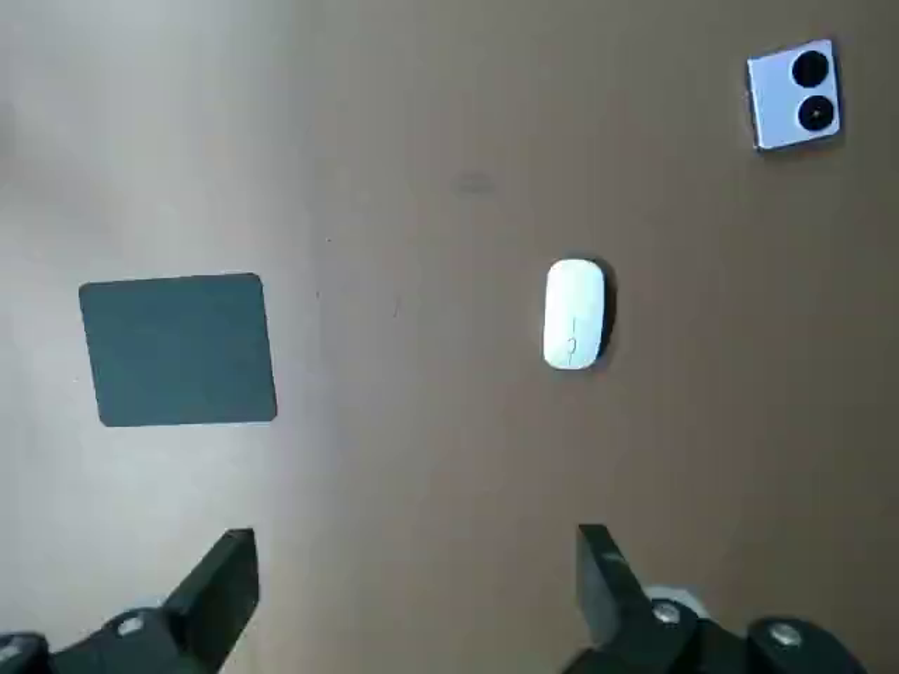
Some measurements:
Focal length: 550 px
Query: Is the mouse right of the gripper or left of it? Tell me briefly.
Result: Looks like right.
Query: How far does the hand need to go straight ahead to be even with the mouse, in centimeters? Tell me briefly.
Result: 39 cm in the pointing direction.
